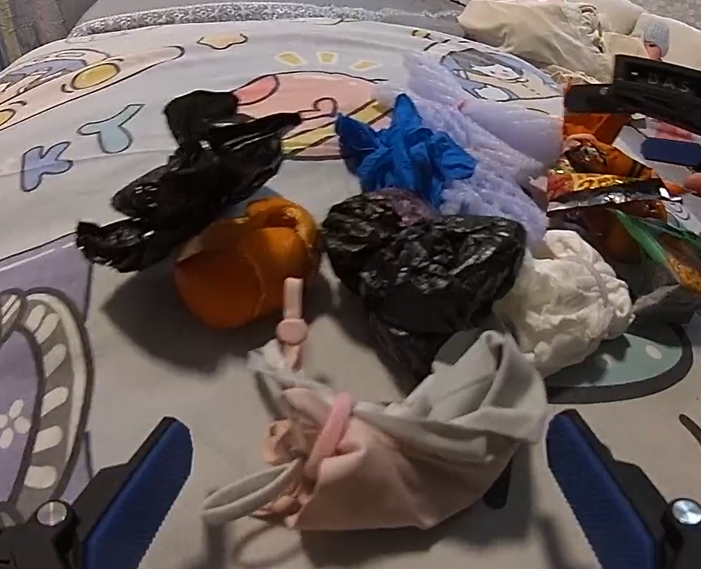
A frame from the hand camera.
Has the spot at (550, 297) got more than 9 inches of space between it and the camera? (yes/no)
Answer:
No
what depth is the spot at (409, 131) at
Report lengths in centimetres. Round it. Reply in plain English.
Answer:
The estimated depth of the spot at (409, 131) from the camera is 22 centimetres.
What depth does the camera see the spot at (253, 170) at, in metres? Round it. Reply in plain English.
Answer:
The z-distance from the camera to the spot at (253, 170) is 0.19 metres.
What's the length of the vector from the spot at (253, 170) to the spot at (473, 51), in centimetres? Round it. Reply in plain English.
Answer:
The spot at (253, 170) and the spot at (473, 51) sit about 45 centimetres from each other.
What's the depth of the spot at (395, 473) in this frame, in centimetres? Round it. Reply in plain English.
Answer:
The depth of the spot at (395, 473) is 10 centimetres.
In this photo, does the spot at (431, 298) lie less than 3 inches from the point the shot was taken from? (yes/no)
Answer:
No
